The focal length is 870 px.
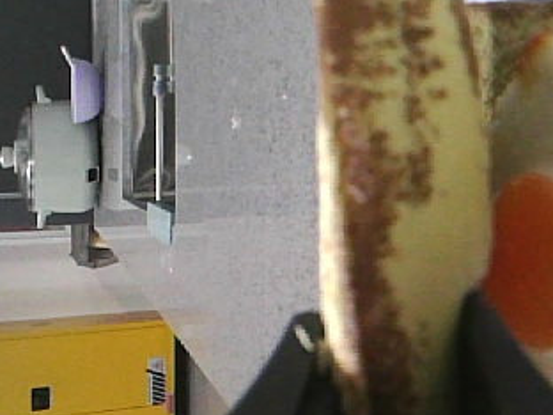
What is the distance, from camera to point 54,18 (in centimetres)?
188.8

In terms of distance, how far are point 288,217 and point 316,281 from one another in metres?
0.056

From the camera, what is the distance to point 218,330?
66.6cm

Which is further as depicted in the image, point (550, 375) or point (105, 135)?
point (105, 135)

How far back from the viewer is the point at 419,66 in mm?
96

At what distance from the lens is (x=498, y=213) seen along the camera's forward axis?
7.53 inches

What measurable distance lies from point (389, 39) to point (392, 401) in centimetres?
4.0

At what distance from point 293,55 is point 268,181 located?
85 mm

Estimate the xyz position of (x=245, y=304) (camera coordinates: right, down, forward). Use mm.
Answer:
(-19, 62, 582)

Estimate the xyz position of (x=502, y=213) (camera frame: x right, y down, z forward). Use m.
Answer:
(0.050, 0.002, 0.190)

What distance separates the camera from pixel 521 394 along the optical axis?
8.8 cm

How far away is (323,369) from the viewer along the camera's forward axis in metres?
0.097

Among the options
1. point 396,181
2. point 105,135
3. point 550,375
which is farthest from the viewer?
point 105,135

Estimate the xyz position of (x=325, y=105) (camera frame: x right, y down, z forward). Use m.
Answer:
(0.005, -0.011, 0.096)

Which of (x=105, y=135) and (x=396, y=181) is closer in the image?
(x=396, y=181)

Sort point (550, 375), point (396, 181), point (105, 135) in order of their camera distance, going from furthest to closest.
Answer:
point (105, 135)
point (550, 375)
point (396, 181)

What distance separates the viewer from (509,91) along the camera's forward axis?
19.2 centimetres

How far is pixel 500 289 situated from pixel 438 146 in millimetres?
100

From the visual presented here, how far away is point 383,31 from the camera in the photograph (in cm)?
9.7

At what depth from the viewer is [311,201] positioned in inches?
17.19

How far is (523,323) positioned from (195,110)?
1.926 feet

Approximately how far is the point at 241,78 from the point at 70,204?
51.38 inches
